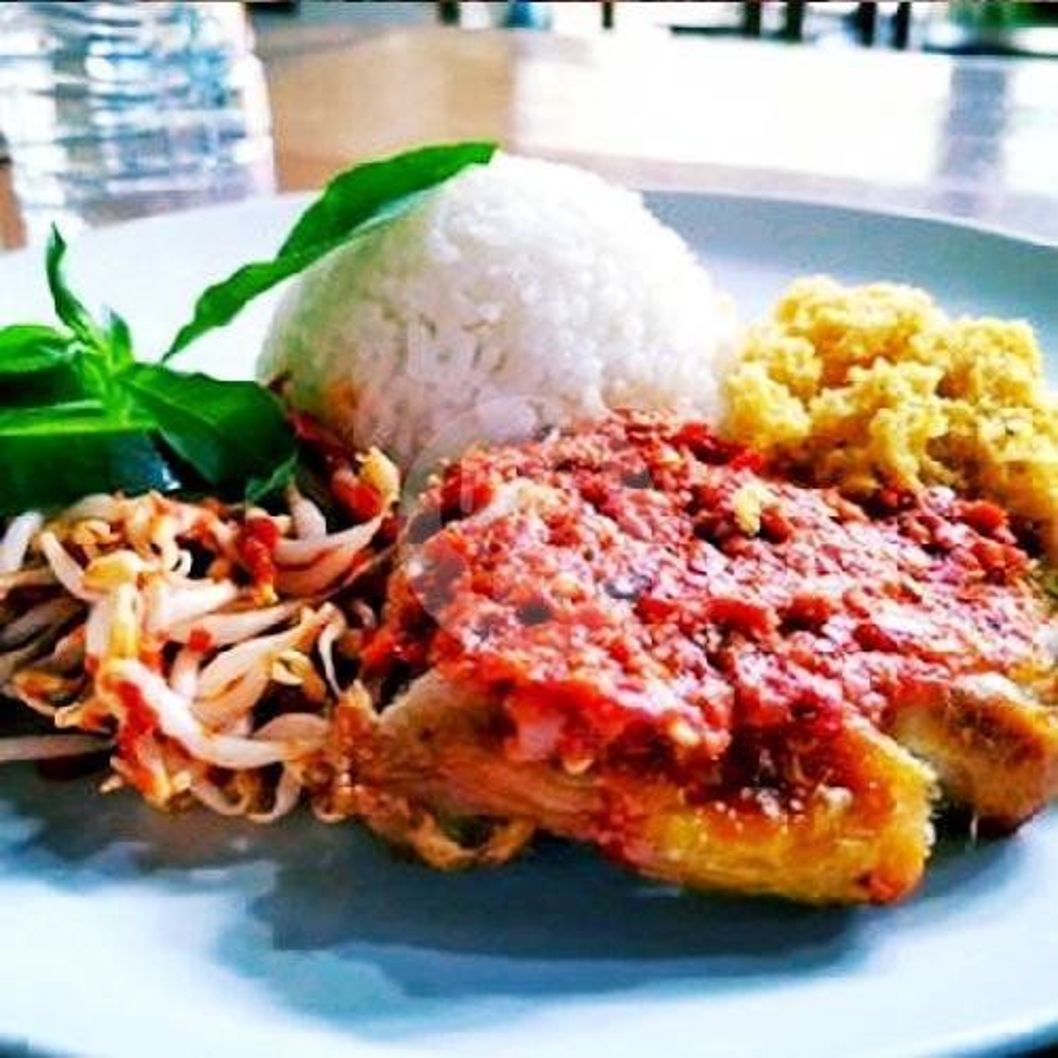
**Question:** So how long's the red chili sambal? Roughly is fine.
**Answer:** Roughly 0.10 m

**Question:** In actual size, not how it looks in the picture, is the leafy garnish seen at [337, 227] or the mound of rice seen at [500, 316] bigger?
**Answer:** The mound of rice

